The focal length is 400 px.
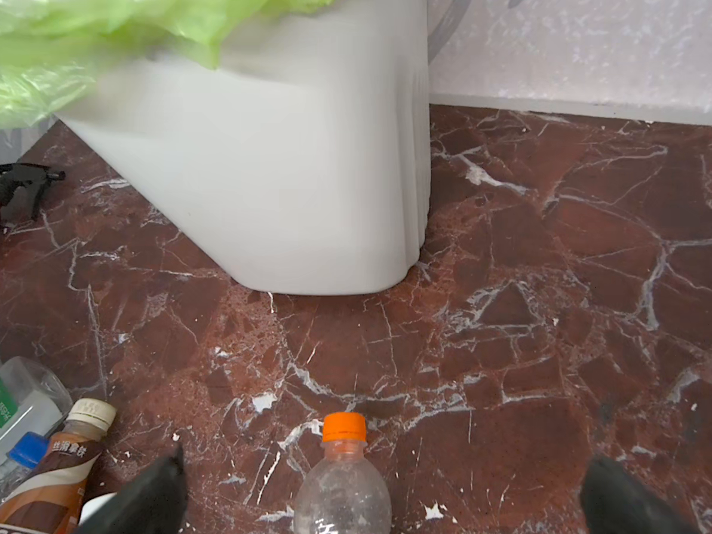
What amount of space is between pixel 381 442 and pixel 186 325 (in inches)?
8.68

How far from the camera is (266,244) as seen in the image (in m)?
0.306

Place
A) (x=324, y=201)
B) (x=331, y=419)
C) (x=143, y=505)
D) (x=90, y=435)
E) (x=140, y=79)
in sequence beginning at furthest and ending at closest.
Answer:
1. (x=90, y=435)
2. (x=331, y=419)
3. (x=324, y=201)
4. (x=140, y=79)
5. (x=143, y=505)

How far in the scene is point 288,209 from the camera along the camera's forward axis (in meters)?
0.262

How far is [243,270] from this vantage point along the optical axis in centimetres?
35.9

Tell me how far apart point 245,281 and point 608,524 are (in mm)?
337

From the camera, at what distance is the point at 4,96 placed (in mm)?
168

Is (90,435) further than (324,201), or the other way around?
(90,435)

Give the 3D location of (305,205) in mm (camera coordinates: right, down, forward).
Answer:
(-32, -37, 257)

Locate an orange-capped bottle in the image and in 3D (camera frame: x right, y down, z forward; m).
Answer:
(341, 509), at (-0.008, 0.135, 0.250)

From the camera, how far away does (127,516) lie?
7.9 cm

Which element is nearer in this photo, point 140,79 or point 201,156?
point 140,79

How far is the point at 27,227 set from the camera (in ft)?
1.786

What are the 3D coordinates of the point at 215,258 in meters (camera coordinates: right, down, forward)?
(-0.120, -0.008, 0.356)

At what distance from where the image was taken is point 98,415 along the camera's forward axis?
356 mm

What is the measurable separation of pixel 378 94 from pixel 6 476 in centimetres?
39.6

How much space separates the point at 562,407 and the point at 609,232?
15.8 cm

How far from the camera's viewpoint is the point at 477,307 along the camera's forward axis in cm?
34.8
